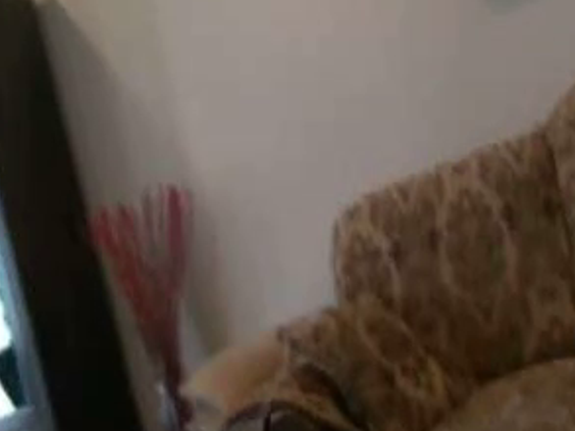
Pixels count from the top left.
(1) Which of these is closer to the viewer: the spot at [540, 259] or the spot at [373, 100]?
Solution: The spot at [540, 259].
(2) How far is the spot at [395, 306] from where the picture was taken?
Solution: 6 ft.
(3) Say how far the spot at [395, 306] is from the spot at [373, 100].
Solution: 2 ft.
